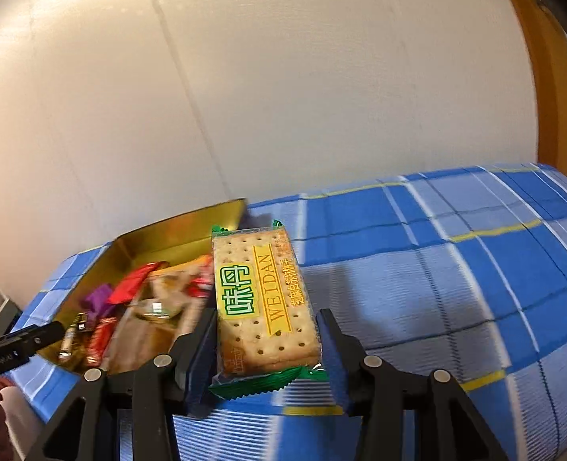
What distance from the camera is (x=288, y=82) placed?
0.358 metres

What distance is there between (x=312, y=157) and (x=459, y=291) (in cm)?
33.1

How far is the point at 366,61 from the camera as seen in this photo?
1.060 feet

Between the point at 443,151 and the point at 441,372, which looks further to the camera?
the point at 443,151

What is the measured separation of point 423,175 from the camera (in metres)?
0.362

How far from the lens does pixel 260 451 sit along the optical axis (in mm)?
111

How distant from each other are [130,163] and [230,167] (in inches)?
9.23

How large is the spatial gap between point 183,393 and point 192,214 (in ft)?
1.081

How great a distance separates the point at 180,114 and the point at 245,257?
1.270ft

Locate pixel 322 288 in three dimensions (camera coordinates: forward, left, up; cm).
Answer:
(22.8, -3.8, -5.5)

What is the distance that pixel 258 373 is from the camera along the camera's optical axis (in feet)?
0.303

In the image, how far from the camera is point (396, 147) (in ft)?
1.304

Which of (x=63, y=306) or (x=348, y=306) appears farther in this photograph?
(x=63, y=306)

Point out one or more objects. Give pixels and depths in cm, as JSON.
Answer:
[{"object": "tray", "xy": [176, 233], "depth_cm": 37.9}, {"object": "cracker packet", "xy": [260, 301], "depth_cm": 11.7}]

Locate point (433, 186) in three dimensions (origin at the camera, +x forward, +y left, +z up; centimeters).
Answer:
(32.5, -23.3, 7.2)

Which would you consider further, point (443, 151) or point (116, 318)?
point (443, 151)

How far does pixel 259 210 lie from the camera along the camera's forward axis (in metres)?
0.406

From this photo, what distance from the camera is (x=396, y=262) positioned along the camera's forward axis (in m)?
0.227
